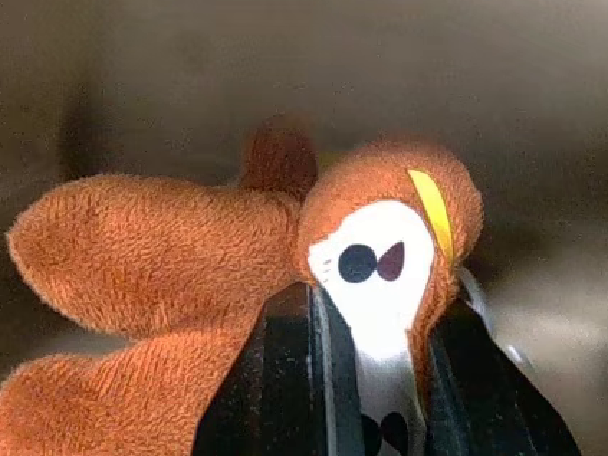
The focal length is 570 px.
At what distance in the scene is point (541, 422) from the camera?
0.220ft

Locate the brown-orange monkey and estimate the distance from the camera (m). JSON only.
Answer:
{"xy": [193, 286], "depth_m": 0.103}

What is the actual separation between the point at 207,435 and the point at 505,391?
3.7 centimetres

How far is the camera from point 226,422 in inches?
2.61

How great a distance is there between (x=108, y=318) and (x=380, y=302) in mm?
56

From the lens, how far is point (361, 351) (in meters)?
0.080

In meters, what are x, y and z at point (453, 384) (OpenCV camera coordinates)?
(0.019, 0.020, 0.070)

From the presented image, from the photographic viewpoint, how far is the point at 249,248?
3.96 inches

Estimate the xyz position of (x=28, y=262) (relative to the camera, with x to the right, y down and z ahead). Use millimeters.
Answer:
(-53, 7, 107)

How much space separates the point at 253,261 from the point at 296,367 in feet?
0.104

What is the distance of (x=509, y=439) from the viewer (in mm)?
64

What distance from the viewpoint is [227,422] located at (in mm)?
66

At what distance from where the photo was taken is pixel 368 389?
0.079 metres

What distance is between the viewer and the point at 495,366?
7.4cm

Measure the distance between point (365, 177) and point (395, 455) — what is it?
4.0 cm
